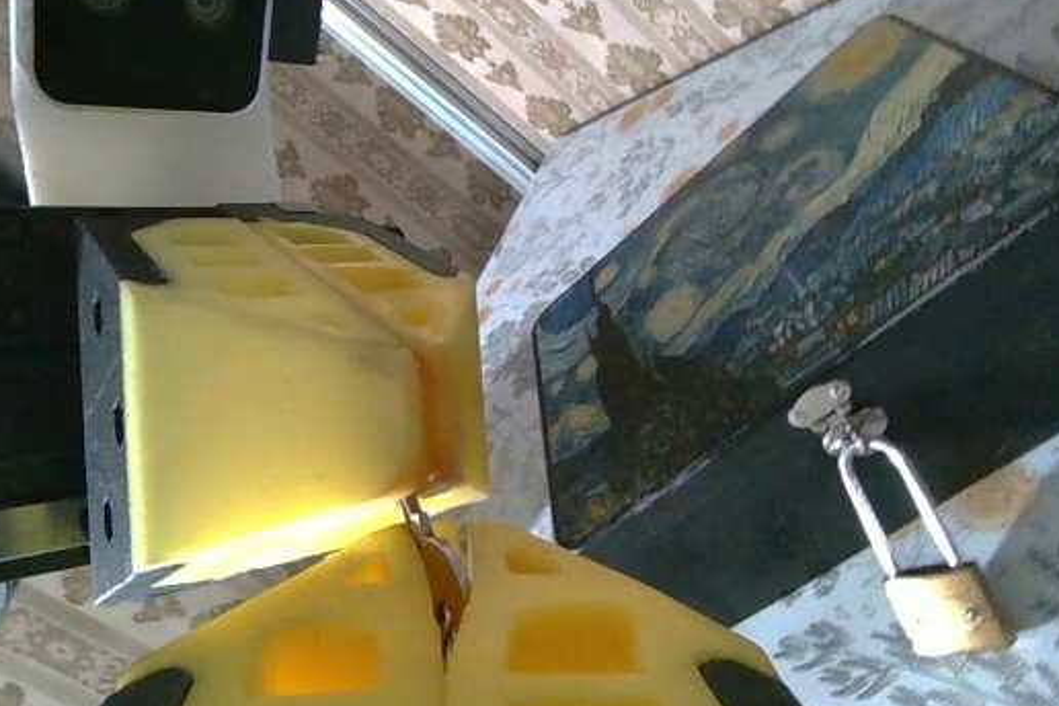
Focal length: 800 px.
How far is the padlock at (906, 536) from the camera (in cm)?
25.0
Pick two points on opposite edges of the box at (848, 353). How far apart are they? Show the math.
Real size ≈ 18.7 cm
Endpoints: (692, 179), (966, 485)
Size in pixels = sqrt((966 - 692)^2 + (485 - 179)^2) = 411 px
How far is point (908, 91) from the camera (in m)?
0.326
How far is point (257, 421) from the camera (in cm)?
8.9
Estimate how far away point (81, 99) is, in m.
0.143
